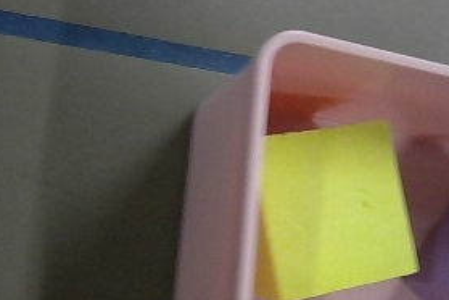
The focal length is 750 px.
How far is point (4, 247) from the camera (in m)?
0.302
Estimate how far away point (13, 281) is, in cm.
30.1
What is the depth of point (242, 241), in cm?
23.6
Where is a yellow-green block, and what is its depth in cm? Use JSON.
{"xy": [335, 218], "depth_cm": 29.0}
